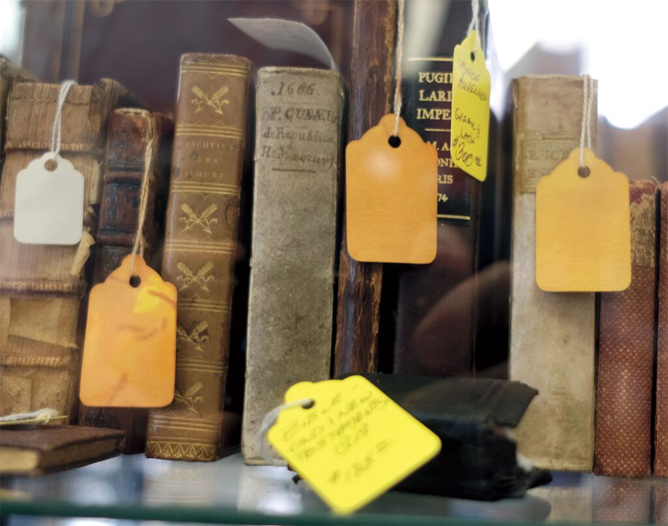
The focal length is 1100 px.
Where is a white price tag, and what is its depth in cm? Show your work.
Location: (49, 202)
Opposite edges: (47, 244), (52, 153)
Size in pixels = √((52 - 47)² + (244 - 153)²) = 91 px
Physical size ≈ 3.2 cm
Distance = focal length · physical size / size in pixels = 1100 · 3.2 / 91 = 38.7 cm
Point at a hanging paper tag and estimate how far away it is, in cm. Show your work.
Location: (350, 440)
Opposite edges: (276, 423), (430, 459)
Size in pixels = √((430 - 276)² + (459 - 423)²) = 158 px
Physical size ≈ 4.5 cm
Distance = focal length · physical size / size in pixels = 1100 · 4.5 / 158 = 31.3 cm
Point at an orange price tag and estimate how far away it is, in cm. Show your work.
Location: (130, 339)
Opposite edges: (122, 406), (139, 256)
Size in pixels = √((139 - 122)² + (406 - 256)²) = 151 px
Physical size ≈ 5.0 cm
Distance = focal length · physical size / size in pixels = 1100 · 5.0 / 151 = 36.4 cm
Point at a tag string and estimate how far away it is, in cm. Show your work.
Location: (143, 198)
Opposite edges: (132, 275), (152, 121)
Size in pixels = √((152 - 132)² + (275 - 121)²) = 155 px
Physical size ≈ 5.4 cm
Distance = focal length · physical size / size in pixels = 1100 · 5.4 / 155 = 38.3 cm
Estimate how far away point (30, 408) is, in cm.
37.3
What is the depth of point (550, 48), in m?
0.454
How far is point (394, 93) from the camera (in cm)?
37.1
